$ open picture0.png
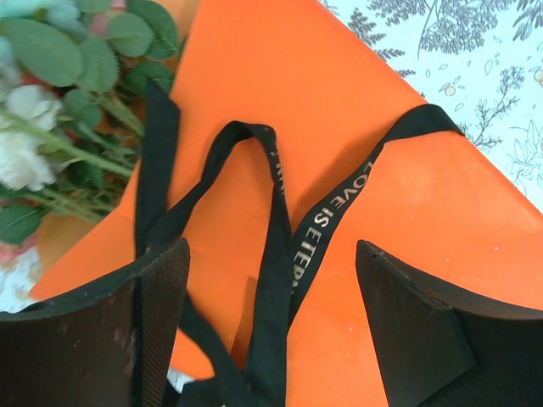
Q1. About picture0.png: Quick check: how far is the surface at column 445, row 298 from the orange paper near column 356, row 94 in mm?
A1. Roughly 184 mm.

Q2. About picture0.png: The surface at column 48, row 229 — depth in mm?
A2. Somewhere near 315 mm.

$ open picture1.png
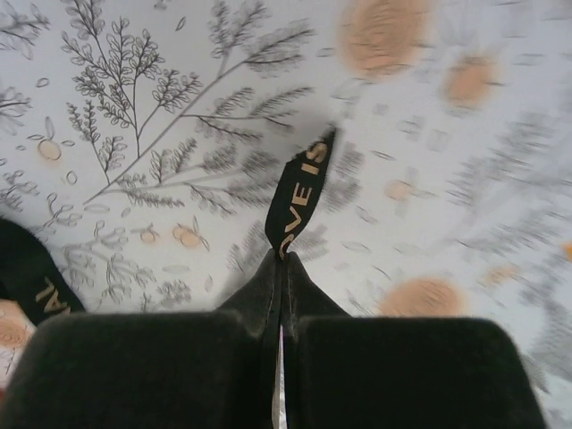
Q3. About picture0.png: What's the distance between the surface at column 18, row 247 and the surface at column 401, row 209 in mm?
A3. They're about 327 mm apart.

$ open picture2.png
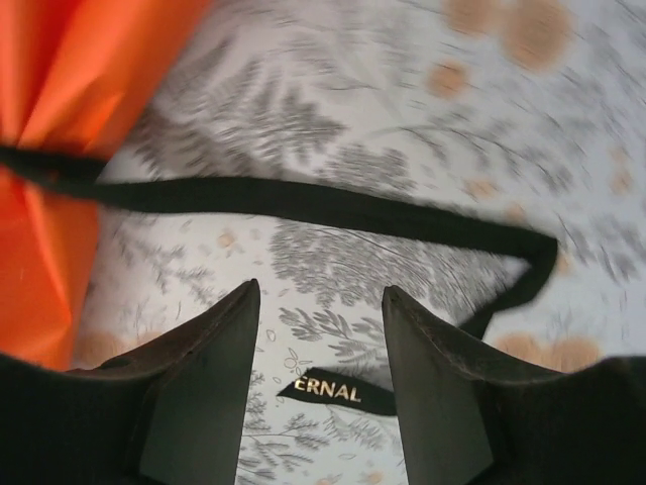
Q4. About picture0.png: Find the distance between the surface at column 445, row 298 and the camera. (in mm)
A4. The depth is 79 mm.

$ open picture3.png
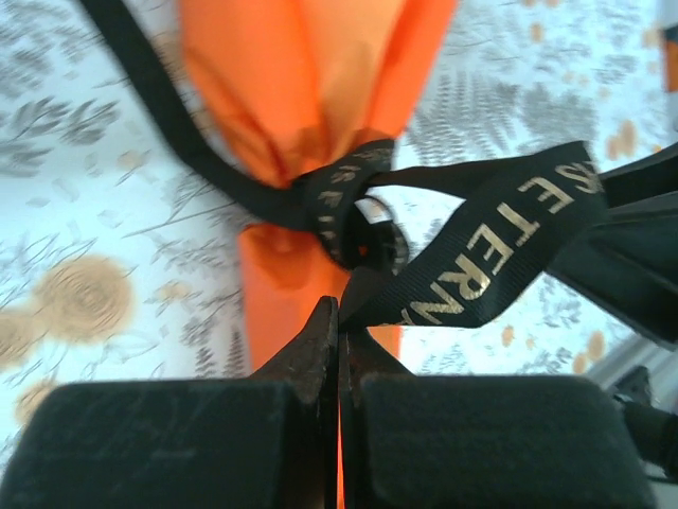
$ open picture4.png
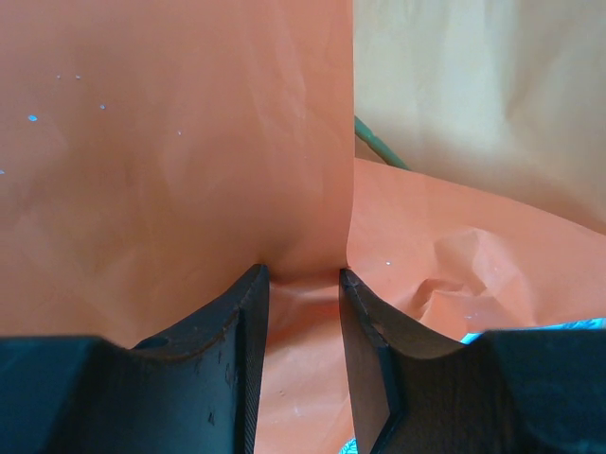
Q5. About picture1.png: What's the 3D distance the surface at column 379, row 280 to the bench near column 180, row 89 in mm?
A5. ~130 mm

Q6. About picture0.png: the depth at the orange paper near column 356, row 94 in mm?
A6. Around 232 mm.

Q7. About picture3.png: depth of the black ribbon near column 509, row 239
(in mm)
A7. 103 mm, roughly.

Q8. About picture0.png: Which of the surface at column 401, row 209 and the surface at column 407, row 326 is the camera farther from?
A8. The more distant is the surface at column 401, row 209.

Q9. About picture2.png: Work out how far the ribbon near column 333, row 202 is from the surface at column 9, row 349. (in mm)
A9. Roughly 193 mm.

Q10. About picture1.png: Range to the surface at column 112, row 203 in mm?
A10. Maybe 159 mm.

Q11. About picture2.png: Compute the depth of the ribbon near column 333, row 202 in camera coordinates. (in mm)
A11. I'd say 242 mm.

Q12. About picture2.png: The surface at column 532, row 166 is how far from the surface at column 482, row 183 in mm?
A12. Best guess: 32 mm.

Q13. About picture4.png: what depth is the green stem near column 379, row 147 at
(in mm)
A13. Around 161 mm.

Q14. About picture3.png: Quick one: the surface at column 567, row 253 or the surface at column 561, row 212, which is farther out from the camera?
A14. The farther one is the surface at column 567, row 253.

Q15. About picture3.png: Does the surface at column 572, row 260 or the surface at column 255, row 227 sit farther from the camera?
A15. The surface at column 255, row 227, I'd say.

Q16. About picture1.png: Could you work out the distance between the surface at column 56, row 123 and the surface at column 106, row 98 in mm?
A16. Around 25 mm.

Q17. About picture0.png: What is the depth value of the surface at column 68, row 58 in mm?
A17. Roughly 230 mm.

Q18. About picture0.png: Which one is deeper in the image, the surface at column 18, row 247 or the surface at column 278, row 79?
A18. The surface at column 18, row 247 is further away.

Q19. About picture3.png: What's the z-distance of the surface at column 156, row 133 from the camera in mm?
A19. Around 233 mm.

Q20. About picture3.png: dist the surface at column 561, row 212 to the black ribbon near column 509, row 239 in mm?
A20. About 15 mm, straight-line.

